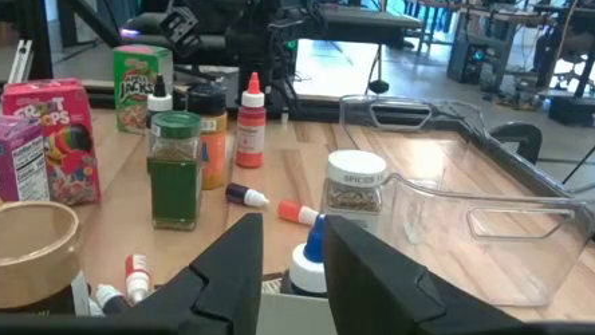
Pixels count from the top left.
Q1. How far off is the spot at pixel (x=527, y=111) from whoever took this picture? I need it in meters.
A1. 4.234 meters, roughly.

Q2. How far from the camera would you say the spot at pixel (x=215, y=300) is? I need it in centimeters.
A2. The spot at pixel (x=215, y=300) sits about 6.2 centimeters away.

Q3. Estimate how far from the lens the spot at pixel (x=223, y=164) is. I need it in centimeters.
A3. It's about 50.1 centimeters away.

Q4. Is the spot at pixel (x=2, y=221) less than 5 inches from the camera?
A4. No.

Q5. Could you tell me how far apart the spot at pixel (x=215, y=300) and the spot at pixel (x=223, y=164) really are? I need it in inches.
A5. Just about 17.5 inches.

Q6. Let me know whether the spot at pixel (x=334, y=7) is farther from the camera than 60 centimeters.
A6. Yes.

